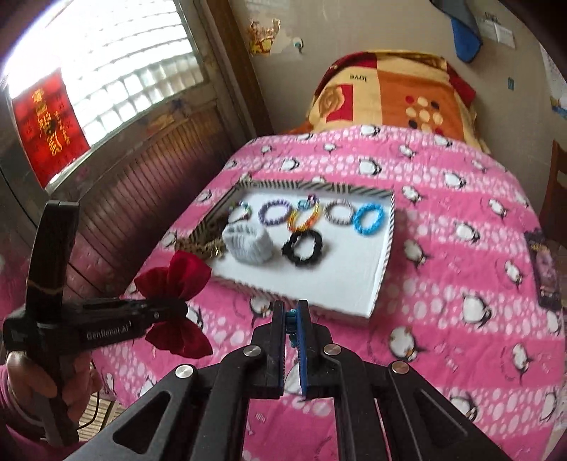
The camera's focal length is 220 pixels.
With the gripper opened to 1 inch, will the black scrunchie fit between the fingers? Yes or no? no
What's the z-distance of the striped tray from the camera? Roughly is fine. That's 11 inches.
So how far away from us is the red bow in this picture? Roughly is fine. About 8 inches.
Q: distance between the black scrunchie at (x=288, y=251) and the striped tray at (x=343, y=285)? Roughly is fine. Roughly 4 inches.
